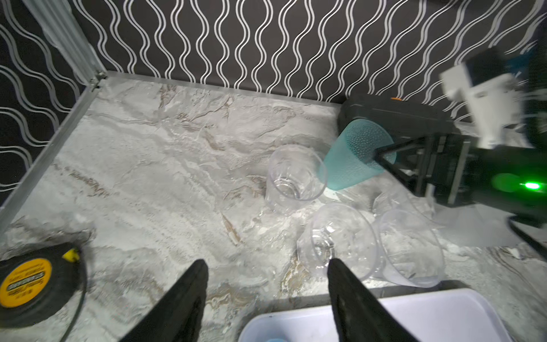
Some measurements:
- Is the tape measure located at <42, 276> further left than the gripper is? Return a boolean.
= True
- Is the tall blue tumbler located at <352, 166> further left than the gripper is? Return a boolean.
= False
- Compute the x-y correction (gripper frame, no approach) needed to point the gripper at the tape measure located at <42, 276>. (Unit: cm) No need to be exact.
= left 24, then down 11
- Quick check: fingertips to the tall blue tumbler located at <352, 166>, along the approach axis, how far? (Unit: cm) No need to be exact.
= 18
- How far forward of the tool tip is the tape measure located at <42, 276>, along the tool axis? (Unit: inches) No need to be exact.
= 3
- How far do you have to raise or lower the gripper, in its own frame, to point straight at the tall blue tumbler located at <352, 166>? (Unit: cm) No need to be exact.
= down 4
